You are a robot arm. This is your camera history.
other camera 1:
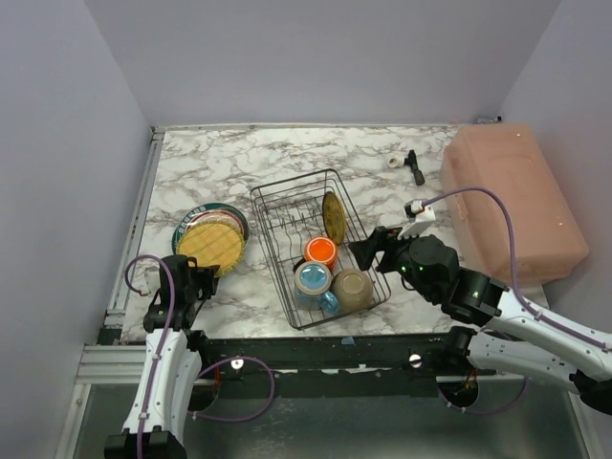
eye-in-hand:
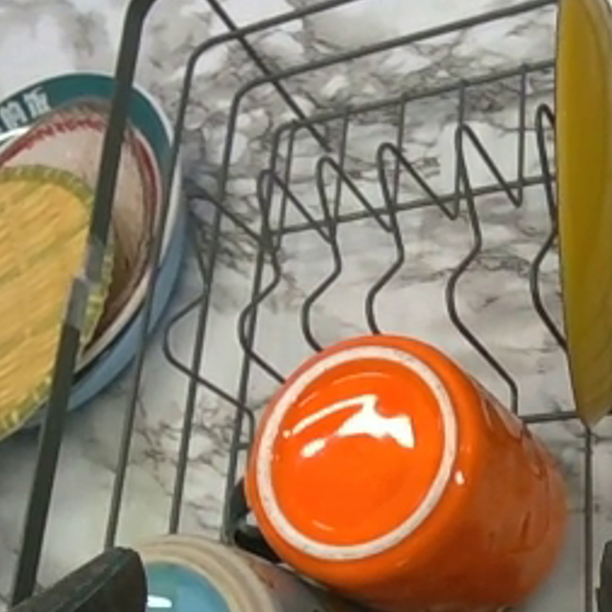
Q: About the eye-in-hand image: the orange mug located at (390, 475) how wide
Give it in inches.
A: around 3.0 inches
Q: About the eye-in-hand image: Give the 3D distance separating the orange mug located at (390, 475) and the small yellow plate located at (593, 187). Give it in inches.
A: around 4.0 inches
